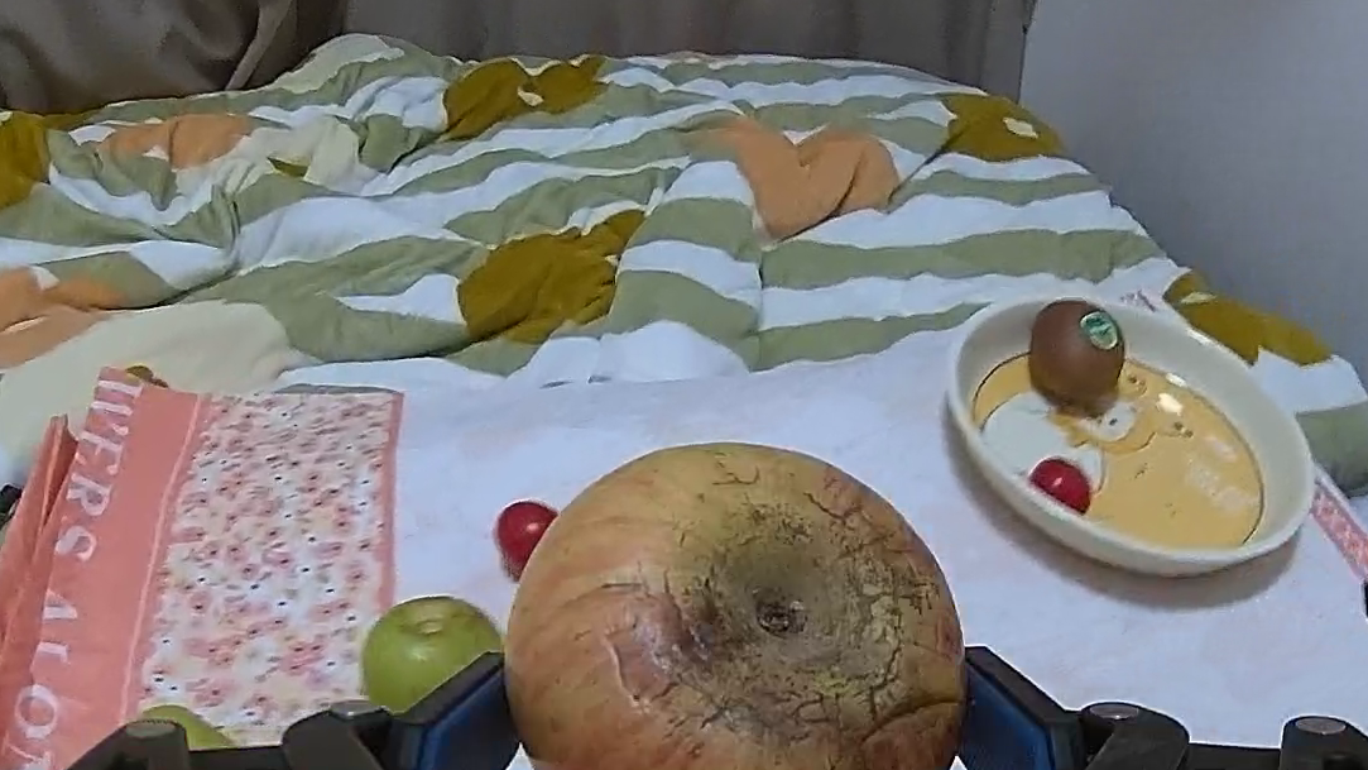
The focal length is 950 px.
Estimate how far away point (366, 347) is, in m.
0.761
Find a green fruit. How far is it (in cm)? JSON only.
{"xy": [420, 642], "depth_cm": 29.4}
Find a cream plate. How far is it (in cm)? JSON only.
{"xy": [1241, 488], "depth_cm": 44.0}
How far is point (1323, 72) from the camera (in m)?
0.852
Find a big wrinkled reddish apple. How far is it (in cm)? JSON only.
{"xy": [735, 647], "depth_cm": 11.8}
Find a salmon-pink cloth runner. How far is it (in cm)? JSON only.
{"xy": [196, 551], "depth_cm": 36.6}
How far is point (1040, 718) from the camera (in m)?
0.110
